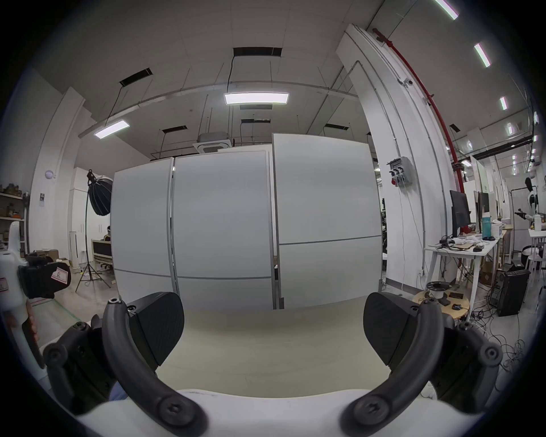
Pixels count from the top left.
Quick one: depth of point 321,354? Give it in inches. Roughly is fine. 21
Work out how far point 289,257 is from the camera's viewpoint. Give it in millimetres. 1441
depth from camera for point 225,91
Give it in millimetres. 4142
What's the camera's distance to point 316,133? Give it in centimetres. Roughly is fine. 624
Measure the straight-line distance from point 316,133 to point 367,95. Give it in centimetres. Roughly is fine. 440
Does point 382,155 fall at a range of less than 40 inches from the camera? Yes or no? No.
